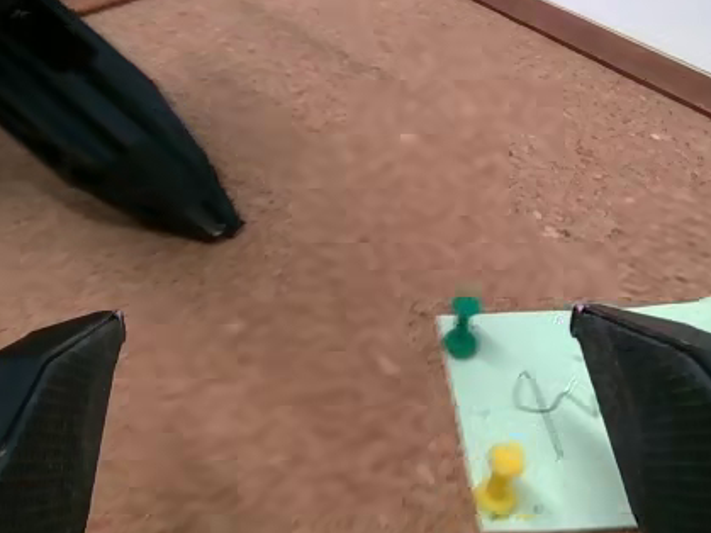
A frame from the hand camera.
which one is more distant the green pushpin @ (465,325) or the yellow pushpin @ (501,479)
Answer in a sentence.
Of the green pushpin @ (465,325) and the yellow pushpin @ (501,479), the one sitting further away is the green pushpin.
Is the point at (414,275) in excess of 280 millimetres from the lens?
no
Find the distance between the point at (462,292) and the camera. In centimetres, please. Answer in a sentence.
The z-distance from the camera to the point at (462,292) is 16.3 centimetres.
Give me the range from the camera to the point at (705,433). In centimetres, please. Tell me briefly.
The point at (705,433) is at a depth of 7.6 centimetres.
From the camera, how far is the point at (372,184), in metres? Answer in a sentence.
Seen from the camera, the point at (372,184) lies at a depth of 0.190 metres.
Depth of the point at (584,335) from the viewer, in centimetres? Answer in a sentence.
The point at (584,335) has a depth from the camera of 10.5 centimetres.
